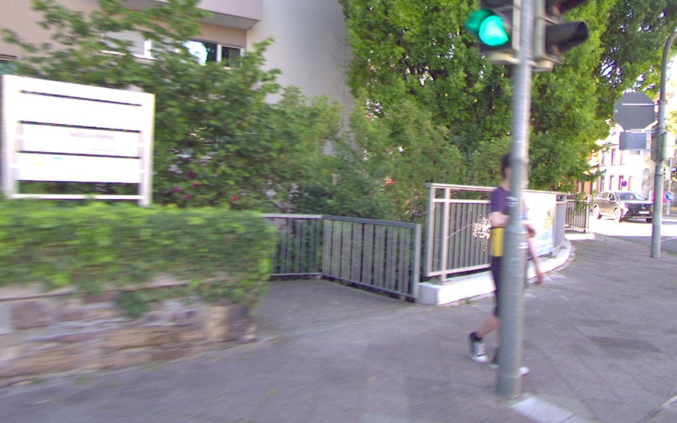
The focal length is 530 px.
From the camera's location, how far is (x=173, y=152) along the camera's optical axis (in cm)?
716

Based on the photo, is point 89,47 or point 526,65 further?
point 89,47

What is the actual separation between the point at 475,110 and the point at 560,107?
182 cm

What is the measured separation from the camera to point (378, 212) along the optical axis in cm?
802

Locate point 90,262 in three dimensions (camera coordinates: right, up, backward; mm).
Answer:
(-1653, -324, -3507)

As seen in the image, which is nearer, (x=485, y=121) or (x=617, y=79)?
(x=485, y=121)

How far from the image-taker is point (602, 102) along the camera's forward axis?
48.1 feet

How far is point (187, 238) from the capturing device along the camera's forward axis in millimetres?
3899

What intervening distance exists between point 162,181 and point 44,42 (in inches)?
81.4

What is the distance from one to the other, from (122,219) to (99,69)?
298 centimetres

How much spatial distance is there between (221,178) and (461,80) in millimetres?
6508

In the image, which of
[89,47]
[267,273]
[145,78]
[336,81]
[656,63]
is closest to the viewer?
[89,47]

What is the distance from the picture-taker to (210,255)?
402 cm

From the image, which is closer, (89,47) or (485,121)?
(89,47)

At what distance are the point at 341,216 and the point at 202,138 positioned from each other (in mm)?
2456

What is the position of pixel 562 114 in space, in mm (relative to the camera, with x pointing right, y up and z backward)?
(5262, 2193, -12382)

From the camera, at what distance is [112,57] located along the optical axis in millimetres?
6040

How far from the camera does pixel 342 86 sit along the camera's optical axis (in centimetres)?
1965

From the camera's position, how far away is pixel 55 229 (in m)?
3.37

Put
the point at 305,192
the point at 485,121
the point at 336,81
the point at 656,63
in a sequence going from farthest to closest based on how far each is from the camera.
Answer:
the point at 336,81 → the point at 656,63 → the point at 485,121 → the point at 305,192

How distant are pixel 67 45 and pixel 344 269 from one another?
4.34 meters

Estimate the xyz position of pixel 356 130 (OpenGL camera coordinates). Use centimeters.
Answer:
(36, 153, -1028)

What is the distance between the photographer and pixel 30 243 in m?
3.29
